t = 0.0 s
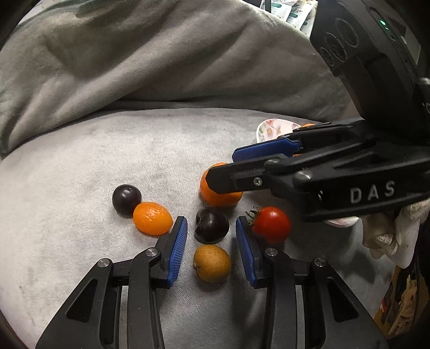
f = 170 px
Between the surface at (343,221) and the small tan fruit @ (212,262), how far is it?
About 5.6 in.

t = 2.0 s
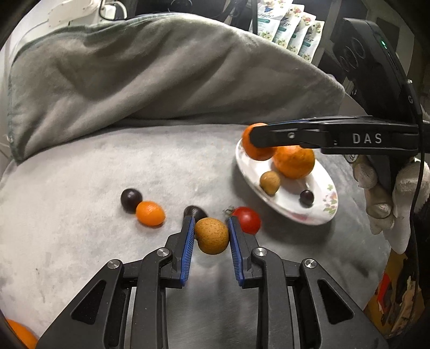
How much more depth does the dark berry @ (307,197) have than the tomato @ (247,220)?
About 2.0 in.

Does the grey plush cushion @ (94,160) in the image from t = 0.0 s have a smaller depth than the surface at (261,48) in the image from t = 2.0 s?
Yes.

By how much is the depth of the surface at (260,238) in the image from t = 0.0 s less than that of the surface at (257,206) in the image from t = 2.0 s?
4.2 in.

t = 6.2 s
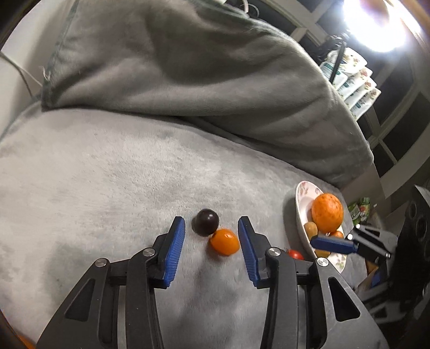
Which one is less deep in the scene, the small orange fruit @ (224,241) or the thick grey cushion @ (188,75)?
The small orange fruit.

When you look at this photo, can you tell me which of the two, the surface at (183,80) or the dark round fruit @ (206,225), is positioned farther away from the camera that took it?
The surface at (183,80).

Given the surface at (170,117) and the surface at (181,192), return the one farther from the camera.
The surface at (170,117).

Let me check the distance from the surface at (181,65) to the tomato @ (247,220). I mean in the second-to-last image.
About 9.0 in.

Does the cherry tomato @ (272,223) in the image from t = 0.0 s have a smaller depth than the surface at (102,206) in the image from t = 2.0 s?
Yes.

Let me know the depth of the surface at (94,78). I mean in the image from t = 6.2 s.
About 5.4 in.

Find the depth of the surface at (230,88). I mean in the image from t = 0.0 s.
About 9.2 in.

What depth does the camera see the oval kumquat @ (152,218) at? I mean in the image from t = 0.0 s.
About 4.1 in.

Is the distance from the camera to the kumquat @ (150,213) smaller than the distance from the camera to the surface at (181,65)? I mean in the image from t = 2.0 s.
Yes.

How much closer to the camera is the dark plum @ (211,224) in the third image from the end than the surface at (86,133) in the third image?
1.1 in.

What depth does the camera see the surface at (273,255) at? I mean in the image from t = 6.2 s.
About 2.9 in.

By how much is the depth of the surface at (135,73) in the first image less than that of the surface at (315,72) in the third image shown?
1.0 in.

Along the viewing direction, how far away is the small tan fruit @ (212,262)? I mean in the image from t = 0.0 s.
About 3.7 in.

